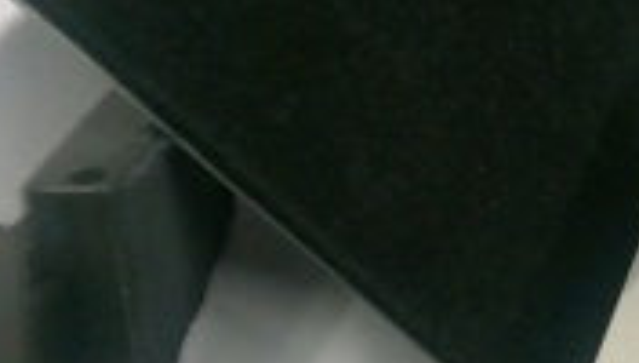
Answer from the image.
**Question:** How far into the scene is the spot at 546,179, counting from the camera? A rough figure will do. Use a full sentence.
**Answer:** The distance from the camera to the spot at 546,179 is 95 millimeters.

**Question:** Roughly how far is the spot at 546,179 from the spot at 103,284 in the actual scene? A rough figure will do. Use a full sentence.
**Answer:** The straight-line distance between the spot at 546,179 and the spot at 103,284 is 52 millimeters.

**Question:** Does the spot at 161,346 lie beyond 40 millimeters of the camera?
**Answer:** yes

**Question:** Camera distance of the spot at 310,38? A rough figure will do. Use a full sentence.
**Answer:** Along the camera's viewing axis, the spot at 310,38 is 81 millimeters out.

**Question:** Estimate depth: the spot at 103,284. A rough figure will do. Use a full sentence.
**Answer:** The spot at 103,284 has a depth from the camera of 73 millimeters.

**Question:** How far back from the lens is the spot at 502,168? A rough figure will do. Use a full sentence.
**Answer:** The photo places the spot at 502,168 at a depth of 92 millimeters.

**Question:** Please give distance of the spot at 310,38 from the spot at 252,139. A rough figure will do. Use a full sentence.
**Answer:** The straight-line distance between the spot at 310,38 and the spot at 252,139 is 13 millimeters.

